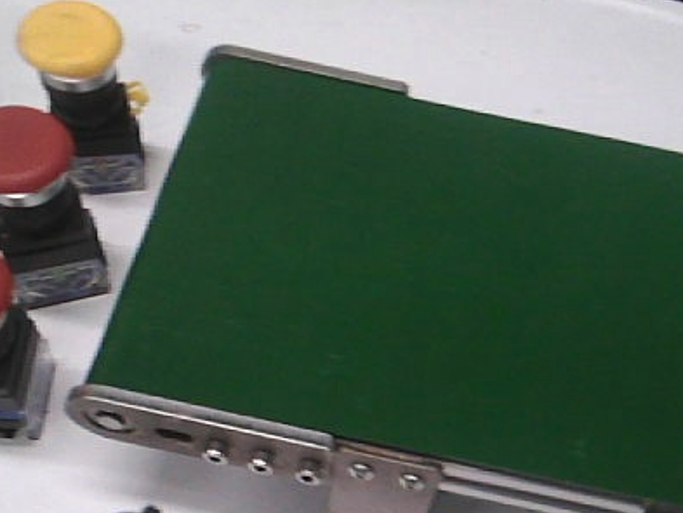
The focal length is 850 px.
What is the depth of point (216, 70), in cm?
32.7
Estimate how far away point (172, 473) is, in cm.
31.8
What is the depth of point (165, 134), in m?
0.399
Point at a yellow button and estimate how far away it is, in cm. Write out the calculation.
Location: (70, 39)
Edges: (18, 39), (120, 39)
Apparent span = 120 − 18 = 102 px
Actual span ≈ 3.6 cm
Depth = focal length × actual span / apparent span = 850 × 3.6 / 102 = 30.0 cm
